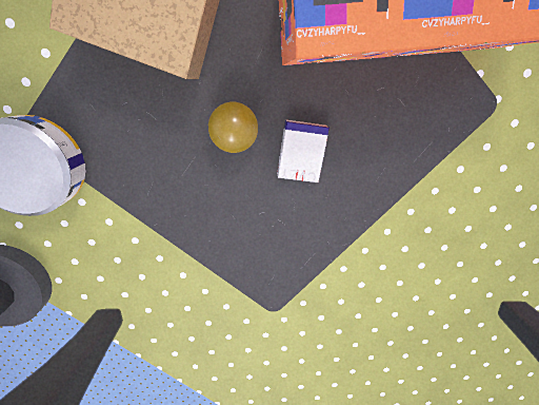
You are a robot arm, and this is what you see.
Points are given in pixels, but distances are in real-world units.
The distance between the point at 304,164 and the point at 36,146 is 22.6 centimeters.
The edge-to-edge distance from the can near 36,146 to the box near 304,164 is 18.0 centimeters.
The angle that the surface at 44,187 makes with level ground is 0°.
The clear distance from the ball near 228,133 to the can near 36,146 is 12.2 centimeters.
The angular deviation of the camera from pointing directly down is 21°.
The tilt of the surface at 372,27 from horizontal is 0°.
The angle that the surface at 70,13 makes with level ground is 0°.
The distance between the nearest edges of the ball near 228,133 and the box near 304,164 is 2.5 centimeters.
